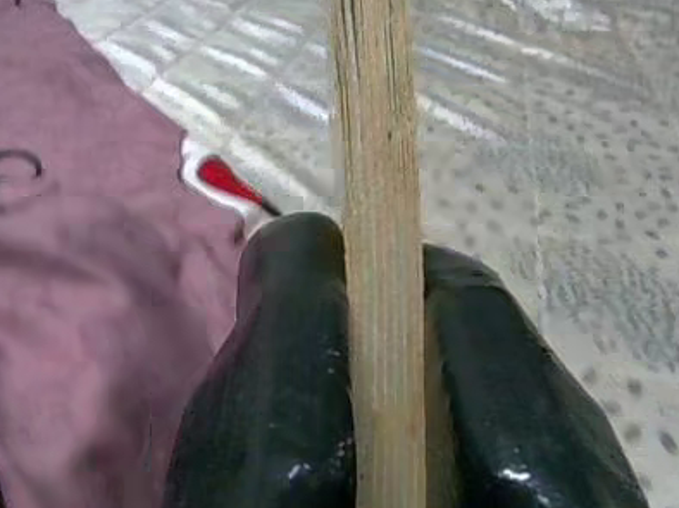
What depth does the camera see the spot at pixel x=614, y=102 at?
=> about 50.9 cm
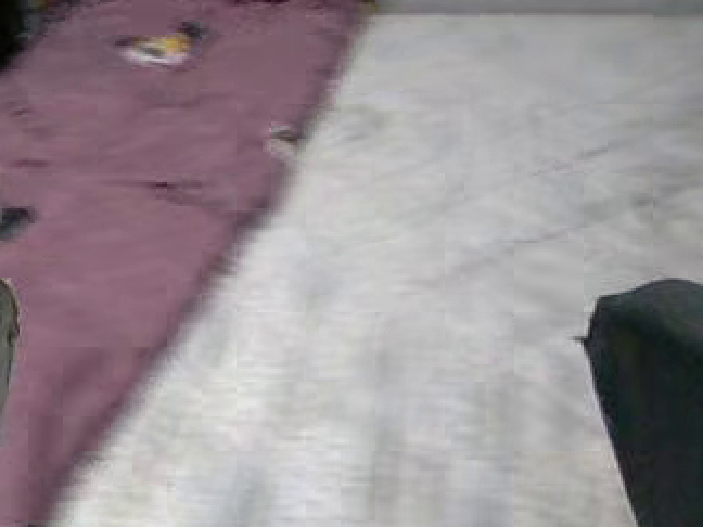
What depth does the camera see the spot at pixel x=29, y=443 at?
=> about 55.8 cm
